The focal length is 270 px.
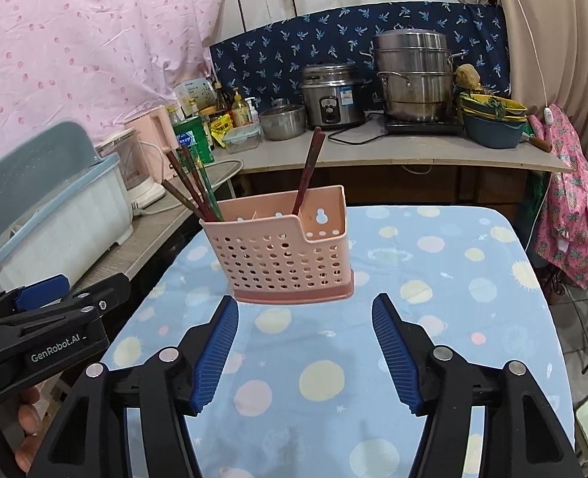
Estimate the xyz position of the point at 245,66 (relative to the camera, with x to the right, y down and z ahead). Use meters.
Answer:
(-0.249, -0.857, 1.146)

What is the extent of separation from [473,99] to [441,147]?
8.03 inches

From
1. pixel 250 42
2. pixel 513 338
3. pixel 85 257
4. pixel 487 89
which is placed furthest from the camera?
pixel 250 42

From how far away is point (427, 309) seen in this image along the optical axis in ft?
1.042

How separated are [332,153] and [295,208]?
1.629ft

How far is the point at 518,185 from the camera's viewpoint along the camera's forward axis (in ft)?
2.170

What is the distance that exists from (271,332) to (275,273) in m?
0.081

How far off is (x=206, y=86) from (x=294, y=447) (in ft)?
4.735

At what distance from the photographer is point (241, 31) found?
1096 millimetres

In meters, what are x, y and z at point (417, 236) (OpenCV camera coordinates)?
(0.216, -0.004, 0.442)

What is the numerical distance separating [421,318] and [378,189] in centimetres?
58.6

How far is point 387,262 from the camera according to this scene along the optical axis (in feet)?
1.345

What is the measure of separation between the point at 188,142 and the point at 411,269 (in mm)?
797

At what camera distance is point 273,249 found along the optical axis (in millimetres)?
335

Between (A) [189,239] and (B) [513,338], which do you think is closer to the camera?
(B) [513,338]

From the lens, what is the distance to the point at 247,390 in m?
0.285

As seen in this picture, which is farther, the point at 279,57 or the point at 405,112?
the point at 279,57

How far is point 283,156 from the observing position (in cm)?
82.8

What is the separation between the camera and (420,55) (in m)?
0.631

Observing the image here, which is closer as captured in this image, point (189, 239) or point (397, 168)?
point (189, 239)

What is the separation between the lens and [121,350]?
1.183ft

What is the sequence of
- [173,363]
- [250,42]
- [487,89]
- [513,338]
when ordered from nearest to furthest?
[173,363]
[513,338]
[487,89]
[250,42]

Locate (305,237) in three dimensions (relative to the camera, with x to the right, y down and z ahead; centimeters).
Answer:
(1.4, -0.2, 32.0)
